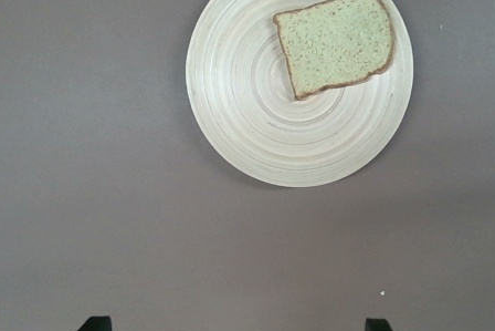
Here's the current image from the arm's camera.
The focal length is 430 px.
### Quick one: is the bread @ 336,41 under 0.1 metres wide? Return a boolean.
false

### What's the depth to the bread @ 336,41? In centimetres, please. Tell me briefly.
The bread @ 336,41 lies at roughly 56.4 centimetres from the camera.

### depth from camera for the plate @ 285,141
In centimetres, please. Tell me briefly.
From the lens, the plate @ 285,141 is about 60.9 centimetres away.

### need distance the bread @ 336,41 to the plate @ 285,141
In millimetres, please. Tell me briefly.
The plate @ 285,141 lies at a distance from the bread @ 336,41 of about 150 millimetres.

